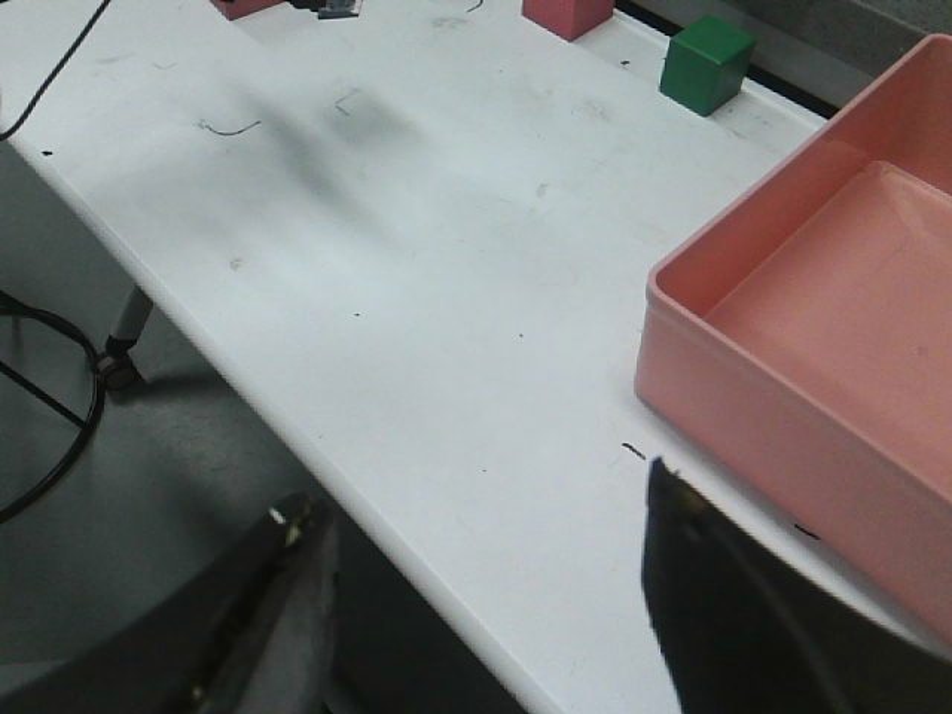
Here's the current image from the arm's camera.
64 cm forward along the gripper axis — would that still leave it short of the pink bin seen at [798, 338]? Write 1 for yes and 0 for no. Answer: 0
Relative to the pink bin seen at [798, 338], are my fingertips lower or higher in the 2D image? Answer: In the 2D image, the fingertips appear lower than the pink bin seen at [798, 338].
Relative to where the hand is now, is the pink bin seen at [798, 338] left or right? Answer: I'd say right.
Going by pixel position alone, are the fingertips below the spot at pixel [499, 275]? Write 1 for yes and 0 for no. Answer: 1.
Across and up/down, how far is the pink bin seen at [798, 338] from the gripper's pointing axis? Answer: Shift 19.8 cm right and 9.0 cm down.
